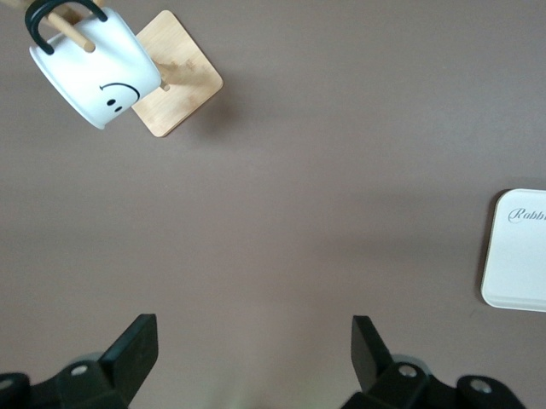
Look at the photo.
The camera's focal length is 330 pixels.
Relative to the hand, does the black handle near <32, 17> fall on the left or right?
A. left B. right
Answer: A.
Relative to the hand, does the cup near <103, 81> fall on the left or right?
A. right B. left
Answer: B.
If the hand keeps moving straight where it points, how far until the fingertips are level with the black handle near <32, 17>?
A. 0.261 m B. 0.132 m
Answer: B.
If the end effector travels 0.1 m straight along where it's pointed, does it stop short of the cup near <103, 81>?
A. Yes B. No
Answer: A.
